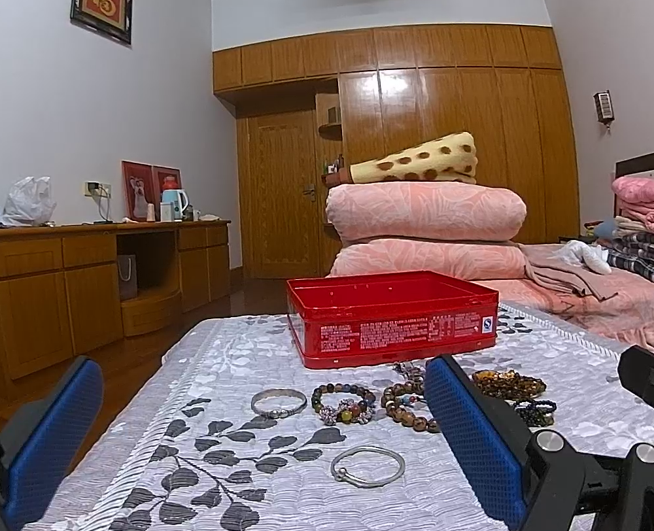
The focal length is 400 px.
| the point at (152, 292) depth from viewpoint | 2.248 m |
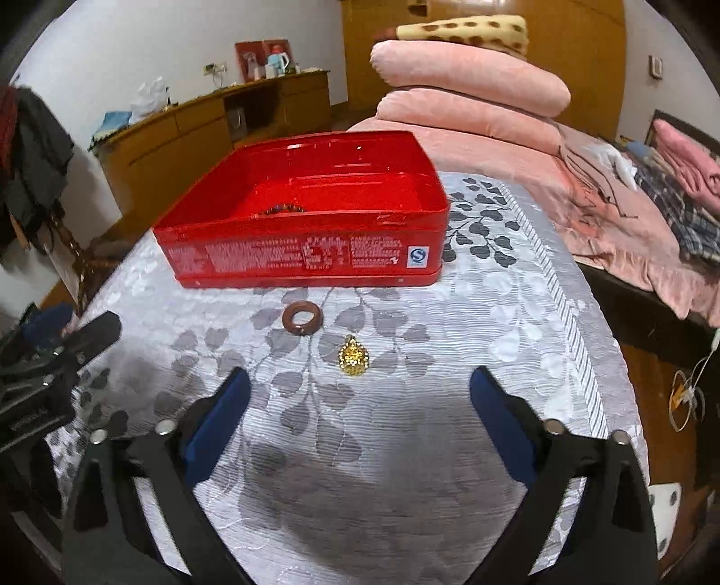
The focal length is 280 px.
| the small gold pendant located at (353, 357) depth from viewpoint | 0.176 m |
